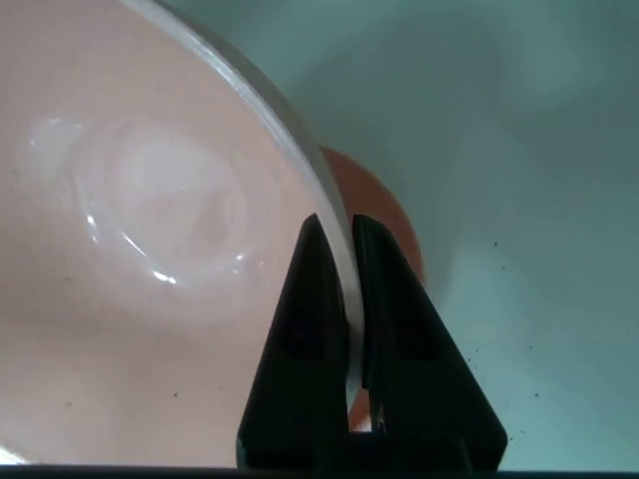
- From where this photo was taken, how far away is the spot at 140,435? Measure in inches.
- About 5.9 inches from the camera.
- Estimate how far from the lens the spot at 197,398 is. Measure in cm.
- 15.2 centimetres from the camera.
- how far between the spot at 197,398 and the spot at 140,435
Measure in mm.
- About 23 millimetres, straight-line.
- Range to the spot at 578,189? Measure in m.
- The camera is 0.236 metres from the spot at 578,189.
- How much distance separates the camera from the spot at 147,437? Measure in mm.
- Roughly 150 millimetres from the viewpoint.
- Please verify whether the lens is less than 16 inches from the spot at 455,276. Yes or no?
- yes
